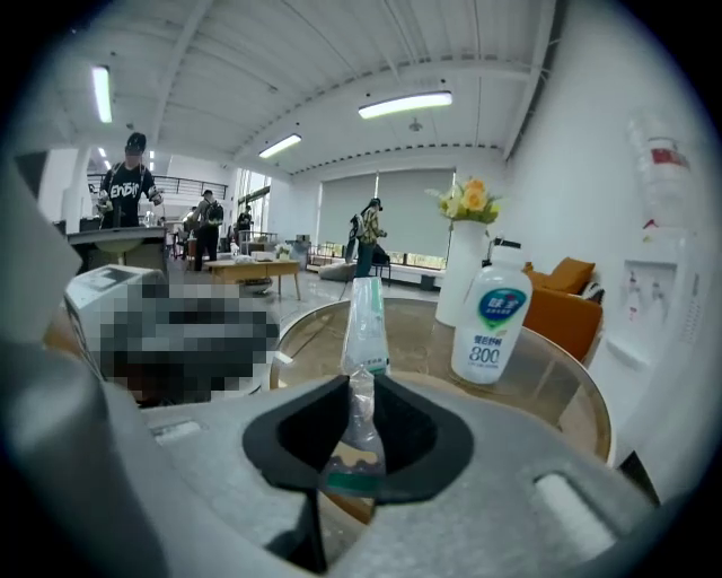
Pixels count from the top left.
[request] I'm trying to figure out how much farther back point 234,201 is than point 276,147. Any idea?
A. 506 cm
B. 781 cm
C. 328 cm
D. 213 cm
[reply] C
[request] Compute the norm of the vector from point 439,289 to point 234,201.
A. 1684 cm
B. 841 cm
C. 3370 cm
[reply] B
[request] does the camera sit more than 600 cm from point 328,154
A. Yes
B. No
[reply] B
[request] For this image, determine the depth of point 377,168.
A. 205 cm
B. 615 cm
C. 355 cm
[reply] C
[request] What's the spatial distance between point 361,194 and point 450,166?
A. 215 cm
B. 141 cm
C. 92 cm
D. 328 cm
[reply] A
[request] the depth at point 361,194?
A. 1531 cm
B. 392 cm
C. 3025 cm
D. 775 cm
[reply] B
